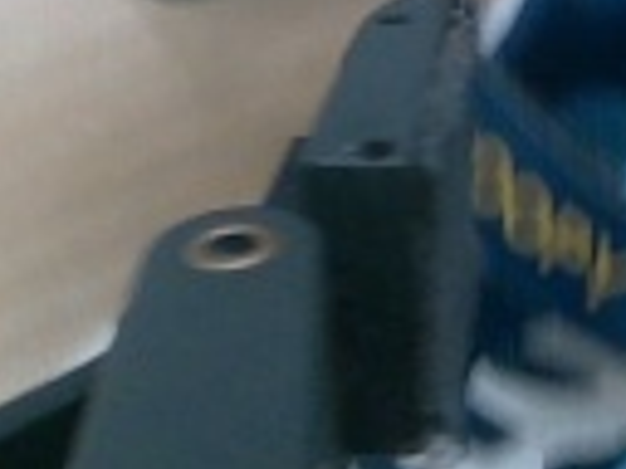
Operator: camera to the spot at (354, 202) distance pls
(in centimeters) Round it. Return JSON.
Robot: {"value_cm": 8}
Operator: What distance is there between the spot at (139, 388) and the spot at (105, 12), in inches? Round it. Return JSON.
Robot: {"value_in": 9}
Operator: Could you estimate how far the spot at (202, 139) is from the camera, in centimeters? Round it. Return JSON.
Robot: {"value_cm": 26}
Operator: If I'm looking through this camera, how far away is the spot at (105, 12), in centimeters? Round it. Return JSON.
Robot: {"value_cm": 28}
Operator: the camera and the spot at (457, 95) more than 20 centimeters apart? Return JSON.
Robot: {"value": false}
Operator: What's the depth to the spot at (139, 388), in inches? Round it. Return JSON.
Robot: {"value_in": 3}
